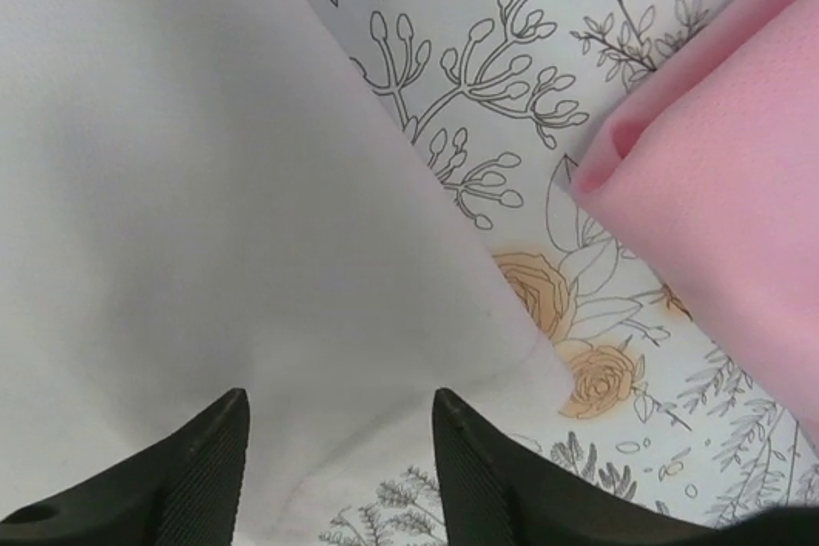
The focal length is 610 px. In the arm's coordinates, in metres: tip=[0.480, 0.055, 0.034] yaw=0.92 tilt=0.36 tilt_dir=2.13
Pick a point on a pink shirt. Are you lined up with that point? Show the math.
Pink shirt: pixel (747, 162)
Where the gripper would land: (331, 363)
Error right in the picture ≈ 0.084 m
Error up in the picture ≈ 0.058 m
Picture right, in the arm's axes = (cos(yaw), sin(yaw)) = (cos(0.92), sin(0.92)) = (0.606, 0.796)
Picture up, in the arm's axes = (-sin(yaw), cos(yaw)) = (-0.796, 0.606)
Move = error right × picture right + error up × picture up = 0.084 × (0.606, 0.796) + 0.058 × (-0.796, 0.606) = (0.005, 0.102) m
Goal = tip + move = (0.480, 0.055) + (0.005, 0.102) = (0.485, 0.157) m
Length of the move = √(0.005² + 0.102²) = 0.102 m
Lined up (within 0.02 m)? 0.102 ≥ 0.02, so no
